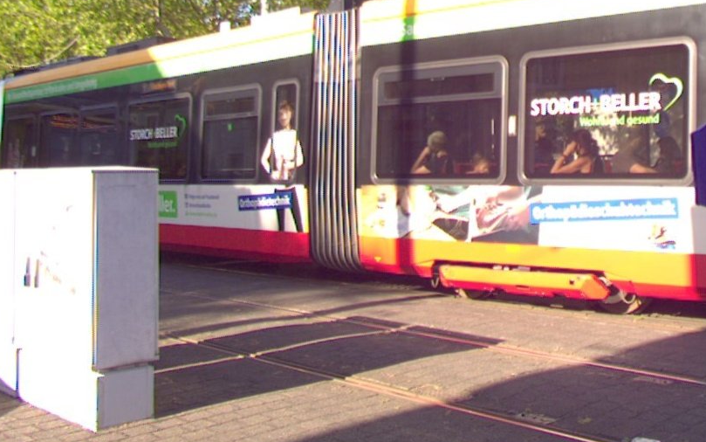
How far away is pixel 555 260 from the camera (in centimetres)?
810

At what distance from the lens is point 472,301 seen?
31.3 feet

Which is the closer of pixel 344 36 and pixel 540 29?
pixel 540 29

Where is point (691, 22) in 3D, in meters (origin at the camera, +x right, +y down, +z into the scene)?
(2.89, -1.66, 7.03)

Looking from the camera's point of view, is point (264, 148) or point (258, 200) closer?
point (258, 200)

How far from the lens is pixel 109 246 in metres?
5.09

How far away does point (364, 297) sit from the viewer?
32.4ft

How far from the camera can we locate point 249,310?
1187cm

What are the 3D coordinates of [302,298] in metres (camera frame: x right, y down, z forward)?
(-0.52, 0.83, 10.19)

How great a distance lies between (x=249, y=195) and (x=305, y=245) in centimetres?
133

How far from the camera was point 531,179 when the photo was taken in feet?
27.1

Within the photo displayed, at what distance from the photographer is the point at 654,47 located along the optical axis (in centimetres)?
721

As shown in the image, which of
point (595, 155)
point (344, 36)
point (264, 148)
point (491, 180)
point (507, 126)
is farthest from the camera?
point (264, 148)

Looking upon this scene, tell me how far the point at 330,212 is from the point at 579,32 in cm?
382

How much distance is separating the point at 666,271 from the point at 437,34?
3.48 metres

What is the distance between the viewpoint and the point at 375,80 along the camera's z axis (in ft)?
32.5

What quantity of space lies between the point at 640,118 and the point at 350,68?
393cm

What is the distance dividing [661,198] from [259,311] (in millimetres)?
5950

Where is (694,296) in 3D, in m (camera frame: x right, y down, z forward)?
(2.94, 0.66, 7.21)

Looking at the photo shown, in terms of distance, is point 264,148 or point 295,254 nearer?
point 295,254

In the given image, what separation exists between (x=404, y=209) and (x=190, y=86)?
4946mm

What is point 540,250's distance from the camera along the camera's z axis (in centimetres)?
820

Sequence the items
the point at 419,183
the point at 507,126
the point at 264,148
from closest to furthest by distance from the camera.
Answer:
the point at 419,183, the point at 507,126, the point at 264,148
